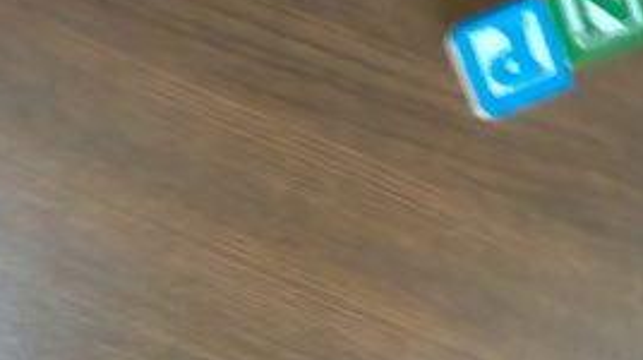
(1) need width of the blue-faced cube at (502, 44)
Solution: I'd estimate 1.3 in.
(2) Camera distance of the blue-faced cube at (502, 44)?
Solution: Depth: 9.8 in.
